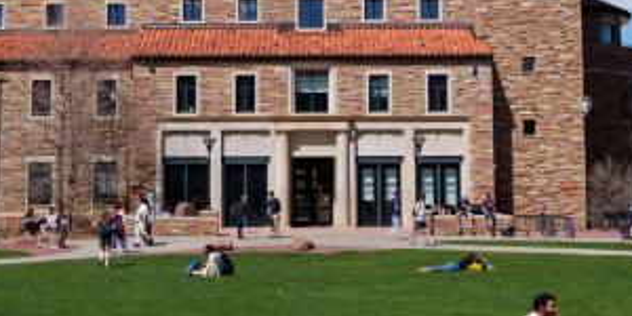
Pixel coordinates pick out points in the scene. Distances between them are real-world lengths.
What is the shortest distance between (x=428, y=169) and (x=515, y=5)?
27.2ft

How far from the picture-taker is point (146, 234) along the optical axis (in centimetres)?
3334

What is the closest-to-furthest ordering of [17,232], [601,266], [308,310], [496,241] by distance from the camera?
[308,310]
[601,266]
[496,241]
[17,232]

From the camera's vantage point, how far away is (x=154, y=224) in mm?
37016

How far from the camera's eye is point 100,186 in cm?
4279

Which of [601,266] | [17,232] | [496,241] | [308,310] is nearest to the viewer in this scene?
[308,310]

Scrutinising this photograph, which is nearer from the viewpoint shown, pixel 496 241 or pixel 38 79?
pixel 496 241

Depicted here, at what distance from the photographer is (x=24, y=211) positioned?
4396 cm

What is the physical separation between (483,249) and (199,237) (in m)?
10.6

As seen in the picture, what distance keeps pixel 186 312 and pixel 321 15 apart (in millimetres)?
29479

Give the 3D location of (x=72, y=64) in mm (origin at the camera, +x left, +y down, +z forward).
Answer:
(10188, -3925, 43419)

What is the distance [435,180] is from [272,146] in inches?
266

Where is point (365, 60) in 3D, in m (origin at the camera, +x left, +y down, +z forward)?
(-2.03, -4.04, 43.13)

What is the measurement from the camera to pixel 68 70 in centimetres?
4310

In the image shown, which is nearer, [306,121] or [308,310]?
[308,310]

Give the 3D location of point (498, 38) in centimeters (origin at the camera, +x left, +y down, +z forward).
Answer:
(-778, -509, 4494)

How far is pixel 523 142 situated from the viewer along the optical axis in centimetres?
4456

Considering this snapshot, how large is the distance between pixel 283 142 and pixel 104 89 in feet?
26.3

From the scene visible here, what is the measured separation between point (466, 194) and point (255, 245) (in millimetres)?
12677

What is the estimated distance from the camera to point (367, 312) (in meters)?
17.5

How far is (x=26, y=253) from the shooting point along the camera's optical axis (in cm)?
3194

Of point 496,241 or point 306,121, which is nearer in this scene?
point 496,241

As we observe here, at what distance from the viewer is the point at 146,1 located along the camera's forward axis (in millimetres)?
45578
